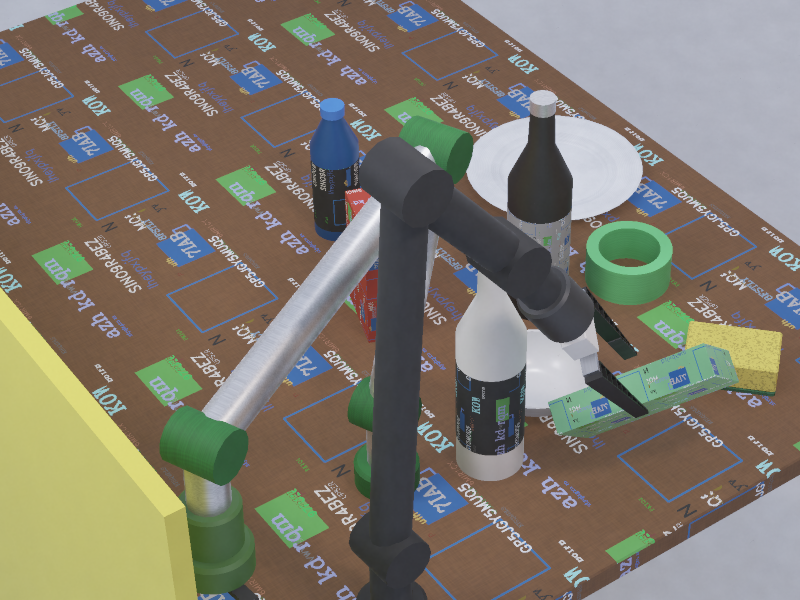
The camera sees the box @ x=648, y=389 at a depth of 2.0 metres.
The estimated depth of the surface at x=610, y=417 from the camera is 2.1 metres.
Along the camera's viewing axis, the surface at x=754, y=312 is 2.4 metres out.
